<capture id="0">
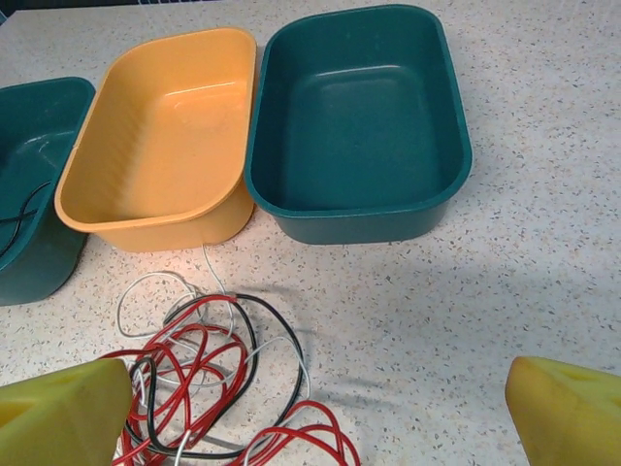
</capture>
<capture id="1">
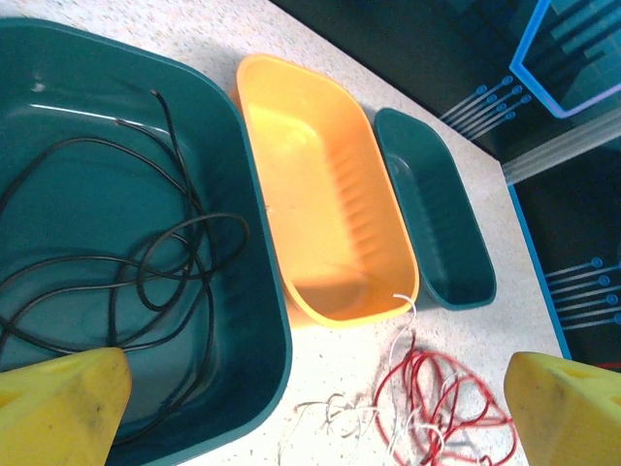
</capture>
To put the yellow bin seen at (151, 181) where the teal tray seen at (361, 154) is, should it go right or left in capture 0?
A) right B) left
A

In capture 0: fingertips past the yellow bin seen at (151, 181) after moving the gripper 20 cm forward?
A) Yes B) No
B

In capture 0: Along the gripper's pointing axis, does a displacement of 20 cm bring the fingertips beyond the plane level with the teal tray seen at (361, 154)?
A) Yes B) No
B

